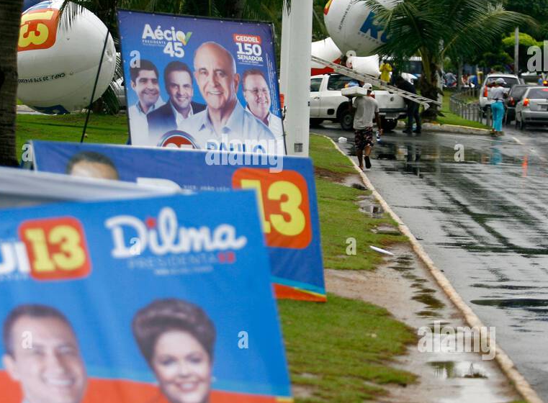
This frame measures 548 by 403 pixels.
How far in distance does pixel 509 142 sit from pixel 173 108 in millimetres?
24454

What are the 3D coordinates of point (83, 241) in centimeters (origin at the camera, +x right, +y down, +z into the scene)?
(-95, 20, 626)

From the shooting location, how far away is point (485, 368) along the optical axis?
9.54 m

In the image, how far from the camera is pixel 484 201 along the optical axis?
72.8 ft

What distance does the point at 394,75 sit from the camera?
1637 inches

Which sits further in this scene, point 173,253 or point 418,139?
point 418,139

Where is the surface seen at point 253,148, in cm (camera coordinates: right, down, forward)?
(-24, -64, 1510)

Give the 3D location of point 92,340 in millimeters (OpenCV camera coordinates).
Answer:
(-892, 681, 6176)

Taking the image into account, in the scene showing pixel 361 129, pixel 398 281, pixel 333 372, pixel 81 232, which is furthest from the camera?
pixel 361 129

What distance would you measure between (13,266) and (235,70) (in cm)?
918

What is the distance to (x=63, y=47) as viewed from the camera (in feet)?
86.9

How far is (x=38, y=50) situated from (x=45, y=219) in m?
21.0

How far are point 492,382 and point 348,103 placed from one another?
103ft

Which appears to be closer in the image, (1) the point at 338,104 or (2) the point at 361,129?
(2) the point at 361,129

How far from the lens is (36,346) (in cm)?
615

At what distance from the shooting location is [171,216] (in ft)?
20.7

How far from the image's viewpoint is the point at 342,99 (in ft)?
132

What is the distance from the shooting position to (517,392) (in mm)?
8675

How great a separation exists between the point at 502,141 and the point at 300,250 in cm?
2730

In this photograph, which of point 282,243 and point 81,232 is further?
point 282,243

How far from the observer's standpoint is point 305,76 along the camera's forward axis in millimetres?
18606

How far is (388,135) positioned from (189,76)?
24008 mm

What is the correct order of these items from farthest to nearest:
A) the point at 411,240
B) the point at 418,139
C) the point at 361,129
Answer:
1. the point at 418,139
2. the point at 361,129
3. the point at 411,240
